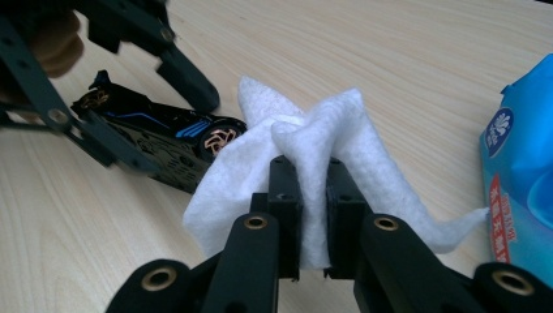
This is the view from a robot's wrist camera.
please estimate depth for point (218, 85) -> Roughly 0.275 m.
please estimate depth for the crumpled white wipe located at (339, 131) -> Roughly 0.099 m.
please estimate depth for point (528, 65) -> Roughly 0.261 m.
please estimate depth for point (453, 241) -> Roughly 0.104 m.
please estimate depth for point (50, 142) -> Roughly 0.240 m.
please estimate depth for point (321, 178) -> Roughly 0.086 m.
